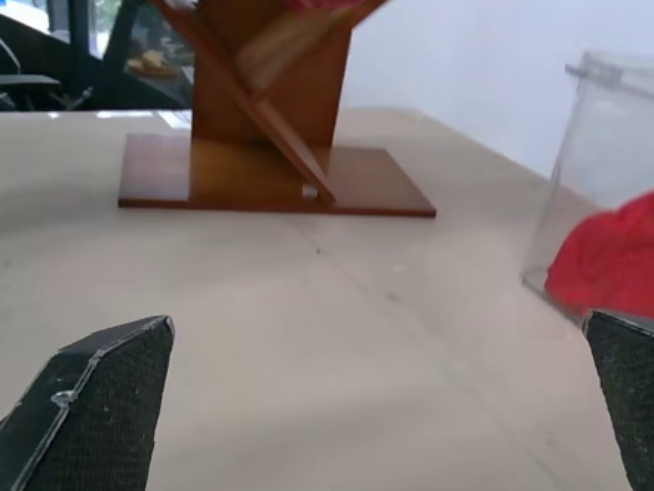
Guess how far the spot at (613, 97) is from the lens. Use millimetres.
393 millimetres
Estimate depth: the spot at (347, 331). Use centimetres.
38.0 centimetres
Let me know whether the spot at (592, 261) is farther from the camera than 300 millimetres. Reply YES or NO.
YES
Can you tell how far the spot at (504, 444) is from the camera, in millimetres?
311 millimetres
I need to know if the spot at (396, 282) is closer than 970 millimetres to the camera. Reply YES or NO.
YES
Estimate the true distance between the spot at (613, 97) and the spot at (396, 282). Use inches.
7.6 inches
